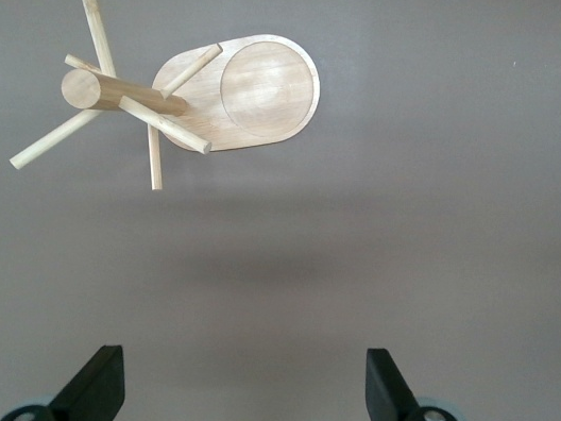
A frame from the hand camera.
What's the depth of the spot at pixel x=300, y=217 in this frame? about 566 millimeters
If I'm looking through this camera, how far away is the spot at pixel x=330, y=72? about 527 millimeters
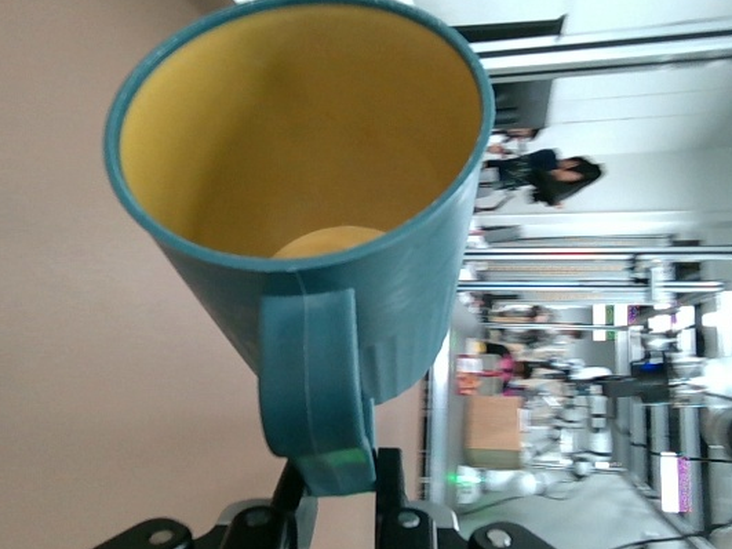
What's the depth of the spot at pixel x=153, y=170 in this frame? about 124 millimeters
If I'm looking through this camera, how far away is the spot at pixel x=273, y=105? about 149 millimeters
